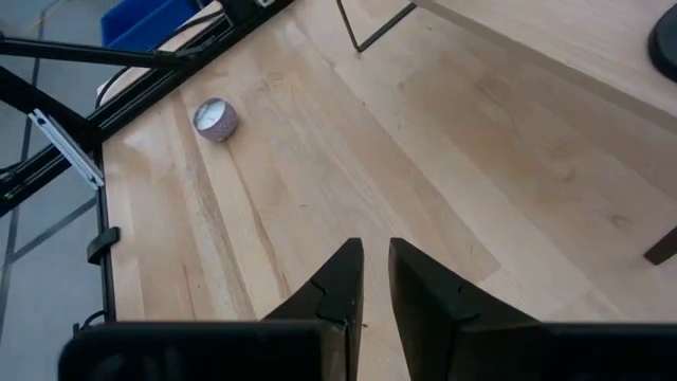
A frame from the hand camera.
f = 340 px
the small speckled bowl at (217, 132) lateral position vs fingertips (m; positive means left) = +0.188
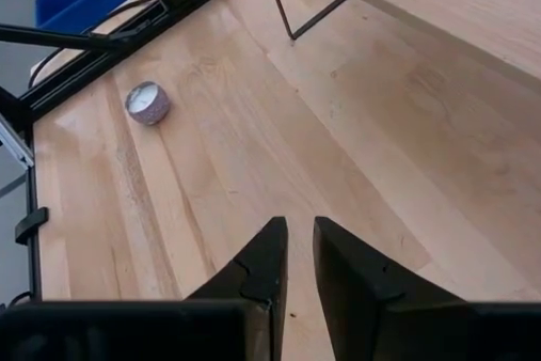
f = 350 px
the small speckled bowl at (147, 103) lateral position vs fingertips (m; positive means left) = +0.178
